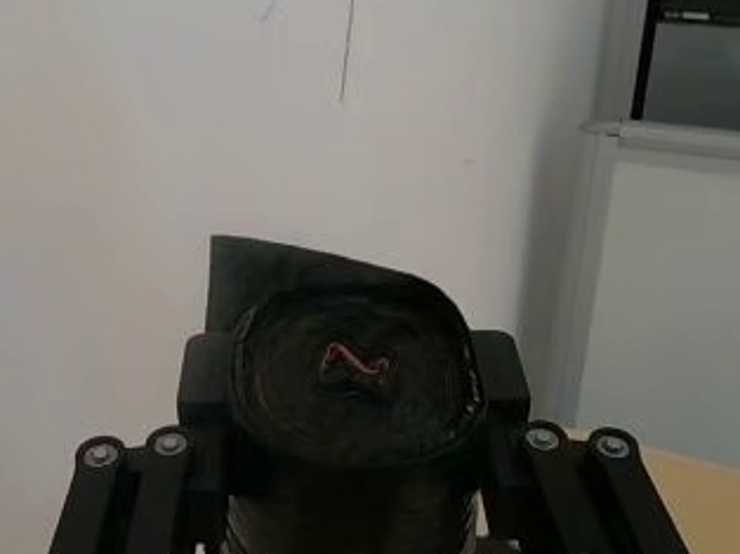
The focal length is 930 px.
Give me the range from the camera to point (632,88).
134.1 cm.
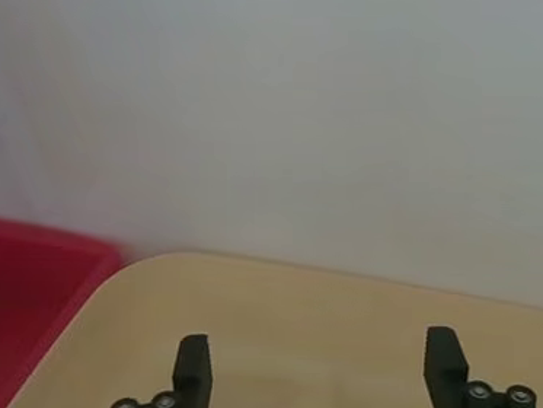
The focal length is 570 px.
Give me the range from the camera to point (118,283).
35.3 cm.
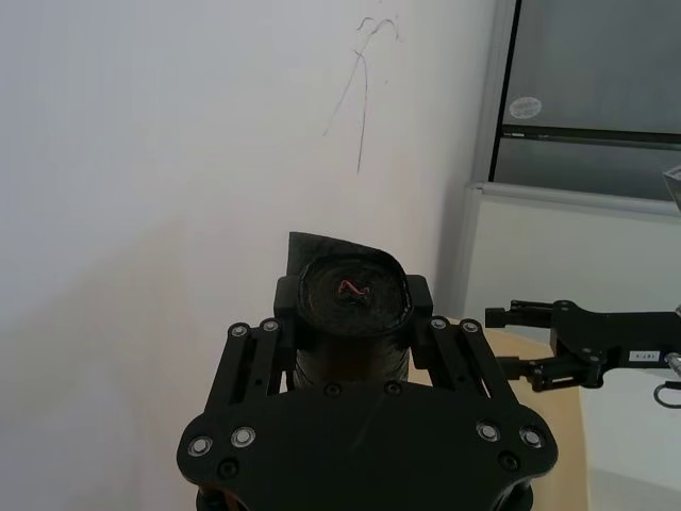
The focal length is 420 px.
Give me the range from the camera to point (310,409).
11.6 cm.
